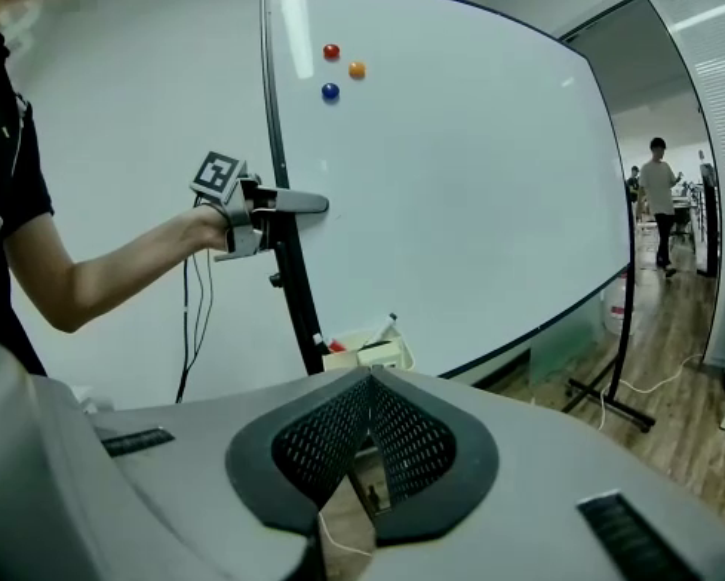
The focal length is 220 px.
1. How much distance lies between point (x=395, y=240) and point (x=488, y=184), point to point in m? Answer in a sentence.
Measured point to point, point (x=395, y=240) and point (x=488, y=184) are 0.231 m apart.
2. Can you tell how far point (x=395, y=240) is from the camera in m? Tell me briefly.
Point (x=395, y=240) sits 0.358 m from the camera.
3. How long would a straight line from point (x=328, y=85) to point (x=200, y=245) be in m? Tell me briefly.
Between point (x=328, y=85) and point (x=200, y=245), the distance is 0.323 m.
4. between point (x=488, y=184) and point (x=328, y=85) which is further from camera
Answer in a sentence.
Out of point (x=488, y=184) and point (x=328, y=85), the one further from the camera is point (x=488, y=184).
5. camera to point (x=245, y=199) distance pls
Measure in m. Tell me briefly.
Along the camera's viewing axis, point (x=245, y=199) is 0.278 m out.
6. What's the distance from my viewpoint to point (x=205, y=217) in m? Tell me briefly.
Point (x=205, y=217) sits 0.267 m from the camera.
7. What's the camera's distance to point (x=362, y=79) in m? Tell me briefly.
The depth at point (x=362, y=79) is 0.283 m.
